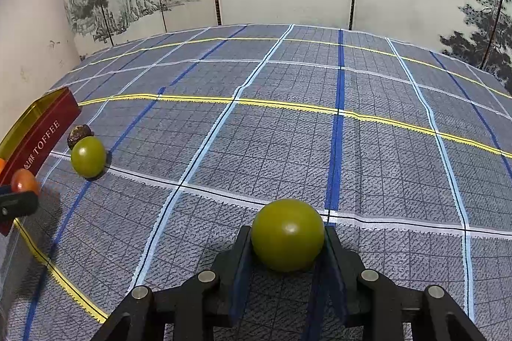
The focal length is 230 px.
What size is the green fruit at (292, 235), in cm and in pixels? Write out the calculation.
Real size ≈ 3.4 cm
Endpoints: (251, 235), (324, 235)
Size in pixels = 324 − 251 = 73 px
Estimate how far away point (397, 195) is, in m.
0.146
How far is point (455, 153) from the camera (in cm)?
17.3
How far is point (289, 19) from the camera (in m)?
0.689
